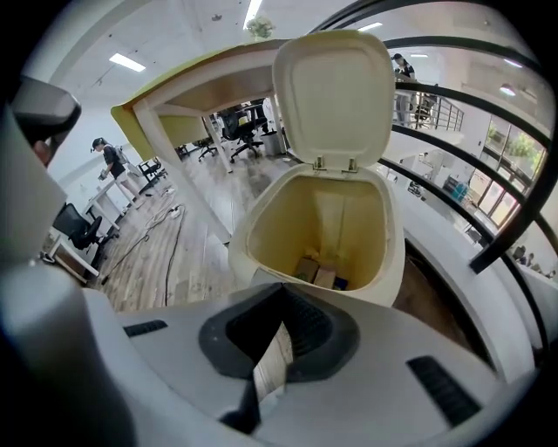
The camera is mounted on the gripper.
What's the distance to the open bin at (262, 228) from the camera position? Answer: 8.5in
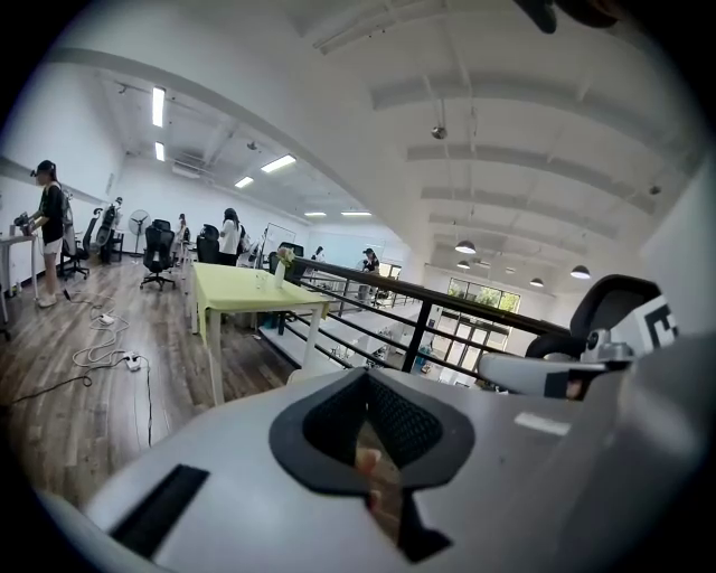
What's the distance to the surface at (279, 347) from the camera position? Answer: 62.6in
